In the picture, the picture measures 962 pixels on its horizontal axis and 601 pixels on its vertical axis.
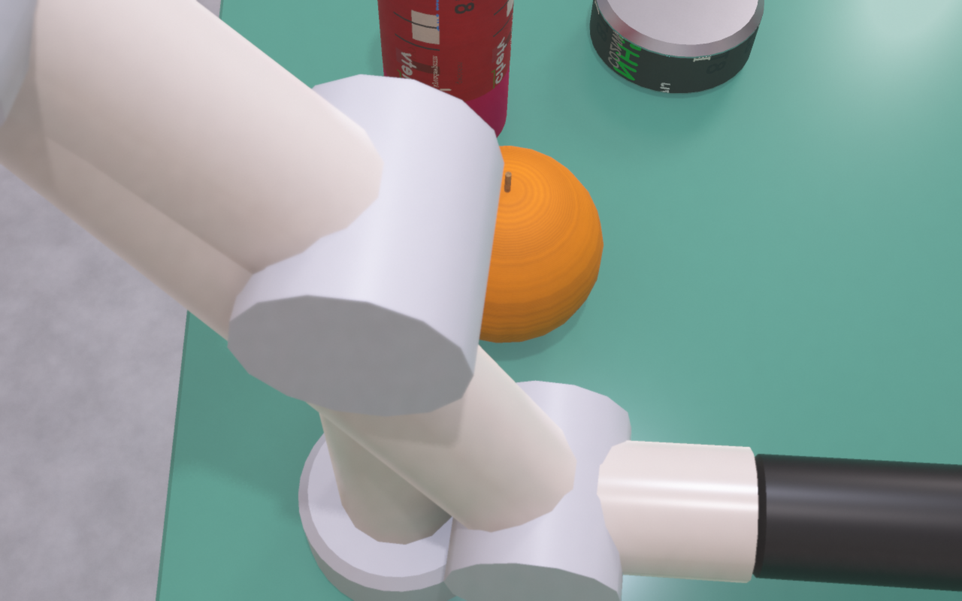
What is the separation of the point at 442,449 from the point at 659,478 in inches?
3.35

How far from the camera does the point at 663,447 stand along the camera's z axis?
0.372m

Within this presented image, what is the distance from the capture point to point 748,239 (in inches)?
20.31

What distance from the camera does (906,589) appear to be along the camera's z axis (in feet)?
1.416

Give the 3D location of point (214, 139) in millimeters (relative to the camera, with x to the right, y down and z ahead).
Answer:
(-54, -33, 223)

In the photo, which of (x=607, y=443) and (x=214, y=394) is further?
(x=214, y=394)

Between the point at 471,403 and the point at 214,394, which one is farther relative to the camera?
the point at 214,394

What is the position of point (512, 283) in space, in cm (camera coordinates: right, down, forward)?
(1.2, -0.7, 42.8)

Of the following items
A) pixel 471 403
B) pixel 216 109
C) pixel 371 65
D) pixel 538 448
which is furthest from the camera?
pixel 371 65

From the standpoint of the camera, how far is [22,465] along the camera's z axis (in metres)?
1.176

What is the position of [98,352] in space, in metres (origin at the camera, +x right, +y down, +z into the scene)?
(-0.433, 0.059, 1.247)

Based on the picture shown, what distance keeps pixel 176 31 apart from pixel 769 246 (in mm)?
356

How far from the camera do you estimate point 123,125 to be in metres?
0.215

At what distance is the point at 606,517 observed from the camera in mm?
356

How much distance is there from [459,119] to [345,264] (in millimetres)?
52

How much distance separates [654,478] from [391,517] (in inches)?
3.56

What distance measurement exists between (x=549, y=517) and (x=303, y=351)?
0.123 meters

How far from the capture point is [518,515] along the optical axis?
34.3cm

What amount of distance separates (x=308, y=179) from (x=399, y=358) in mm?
47

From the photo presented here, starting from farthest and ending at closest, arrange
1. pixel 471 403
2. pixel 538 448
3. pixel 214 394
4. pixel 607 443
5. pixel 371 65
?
pixel 371 65, pixel 214 394, pixel 607 443, pixel 538 448, pixel 471 403

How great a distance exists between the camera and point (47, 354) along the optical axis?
124.5 cm

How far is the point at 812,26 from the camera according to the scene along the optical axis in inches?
23.14

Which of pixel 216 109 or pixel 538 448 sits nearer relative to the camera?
pixel 216 109
